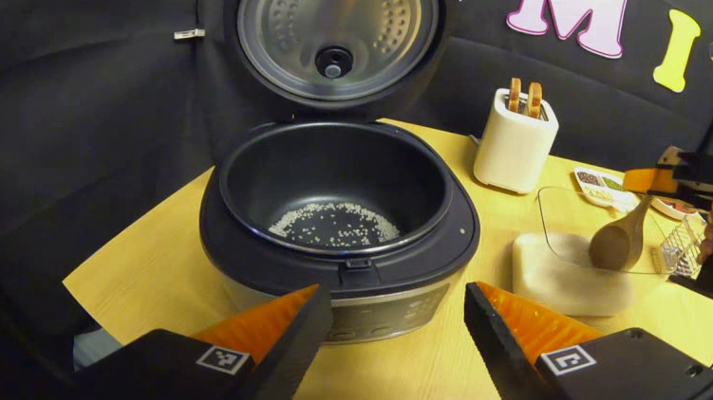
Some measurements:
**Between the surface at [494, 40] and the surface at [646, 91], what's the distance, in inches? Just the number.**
18.0

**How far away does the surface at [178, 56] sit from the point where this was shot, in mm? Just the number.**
673

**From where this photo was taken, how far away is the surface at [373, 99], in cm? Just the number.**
30.4

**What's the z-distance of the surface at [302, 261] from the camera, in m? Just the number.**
0.190

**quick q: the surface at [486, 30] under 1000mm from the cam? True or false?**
true

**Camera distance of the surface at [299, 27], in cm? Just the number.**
25.1

